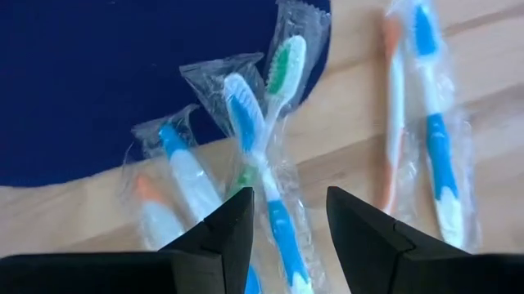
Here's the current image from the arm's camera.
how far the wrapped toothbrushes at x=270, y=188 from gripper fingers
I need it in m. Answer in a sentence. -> The wrapped toothbrushes at x=270, y=188 is located 0.020 metres from the end effector's fingertips.
